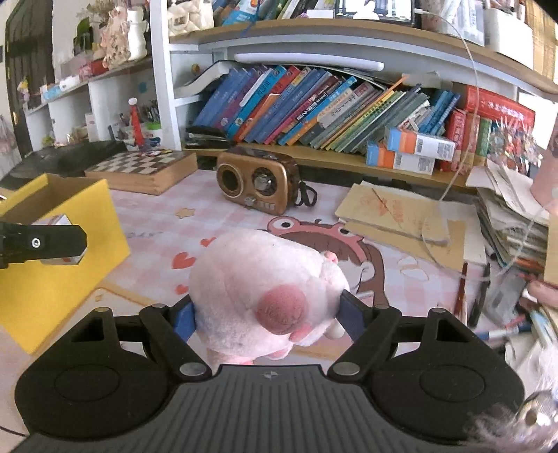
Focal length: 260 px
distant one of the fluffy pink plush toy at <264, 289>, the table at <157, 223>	The table
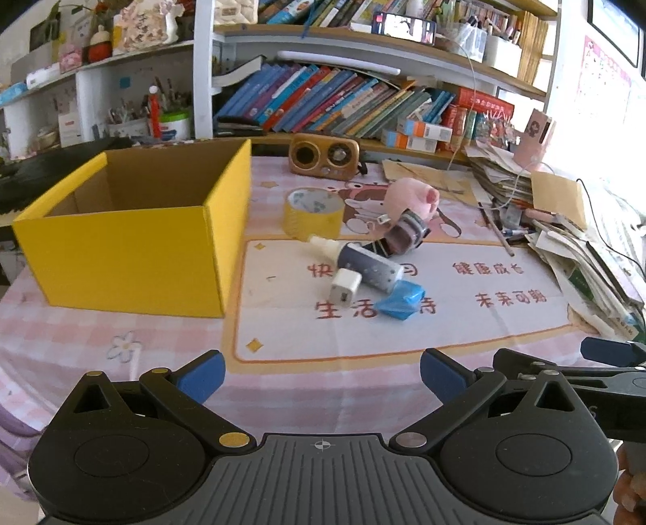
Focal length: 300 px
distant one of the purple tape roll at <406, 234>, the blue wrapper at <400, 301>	The purple tape roll
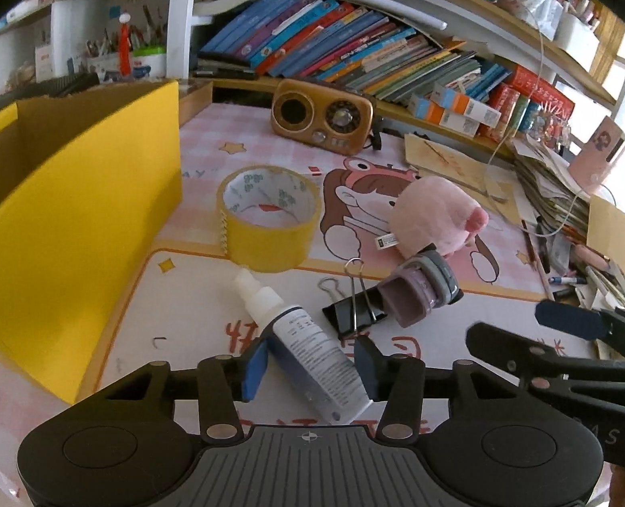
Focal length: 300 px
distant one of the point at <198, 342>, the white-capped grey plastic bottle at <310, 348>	The point at <198, 342>
